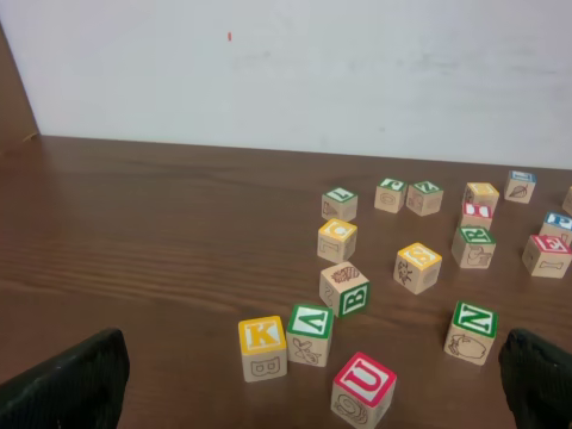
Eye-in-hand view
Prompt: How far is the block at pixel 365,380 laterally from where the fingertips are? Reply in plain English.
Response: Estimate: 34 mm to the right.

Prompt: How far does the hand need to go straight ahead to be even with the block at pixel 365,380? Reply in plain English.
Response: About 99 mm, forward only.

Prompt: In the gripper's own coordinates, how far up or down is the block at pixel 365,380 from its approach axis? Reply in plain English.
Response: Estimate: 125 mm down.

